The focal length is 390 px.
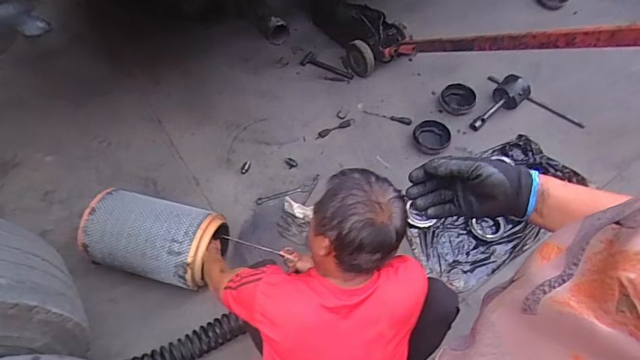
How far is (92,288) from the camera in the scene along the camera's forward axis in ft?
4.652

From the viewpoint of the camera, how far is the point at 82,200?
1669 mm

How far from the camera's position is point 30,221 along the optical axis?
1.624 meters

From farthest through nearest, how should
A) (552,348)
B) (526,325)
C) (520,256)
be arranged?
(520,256) > (526,325) > (552,348)

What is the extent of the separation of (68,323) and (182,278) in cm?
38.3

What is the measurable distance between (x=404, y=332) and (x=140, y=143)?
140.1cm

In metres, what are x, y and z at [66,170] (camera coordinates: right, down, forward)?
(-1.098, -0.042, 1.708)

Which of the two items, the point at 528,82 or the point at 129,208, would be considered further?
the point at 528,82

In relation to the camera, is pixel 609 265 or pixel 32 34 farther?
pixel 32 34

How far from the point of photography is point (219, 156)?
1783 millimetres

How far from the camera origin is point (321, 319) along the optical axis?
824mm

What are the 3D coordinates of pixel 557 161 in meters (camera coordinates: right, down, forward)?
(1.027, -0.080, 1.701)

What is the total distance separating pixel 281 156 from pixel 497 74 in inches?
46.43

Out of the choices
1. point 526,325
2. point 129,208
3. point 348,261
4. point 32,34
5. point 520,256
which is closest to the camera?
point 526,325

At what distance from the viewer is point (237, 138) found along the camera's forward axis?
72.78 inches

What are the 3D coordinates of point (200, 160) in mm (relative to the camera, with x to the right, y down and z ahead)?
(-528, -85, 1748)

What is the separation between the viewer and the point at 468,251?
59.68 inches

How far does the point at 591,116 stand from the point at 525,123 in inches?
12.84

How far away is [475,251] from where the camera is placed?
151.6 centimetres

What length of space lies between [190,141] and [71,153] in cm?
50.4

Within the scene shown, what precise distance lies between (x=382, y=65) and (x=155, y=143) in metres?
1.123

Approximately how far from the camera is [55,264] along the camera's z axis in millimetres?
991

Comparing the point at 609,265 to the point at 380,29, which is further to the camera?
the point at 380,29
